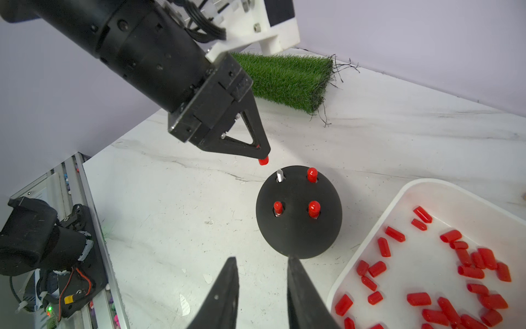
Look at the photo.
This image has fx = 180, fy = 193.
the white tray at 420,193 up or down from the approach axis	down
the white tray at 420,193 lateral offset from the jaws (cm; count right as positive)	+23.1
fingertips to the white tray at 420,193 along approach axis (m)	0.157
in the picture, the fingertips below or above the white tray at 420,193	below
